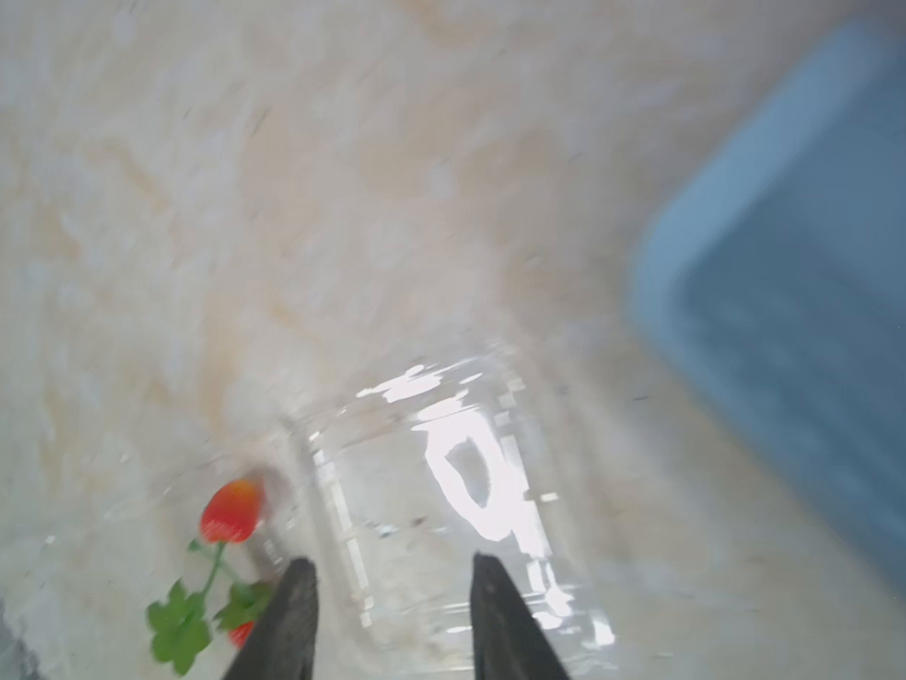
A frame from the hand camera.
Input: Give me the width of the strawberry located at (233, 508), please.
Output: About 2.0 centimetres across.
Input: distance from camera to the strawberry located at (233, 508)?
Output: 19.2 centimetres.
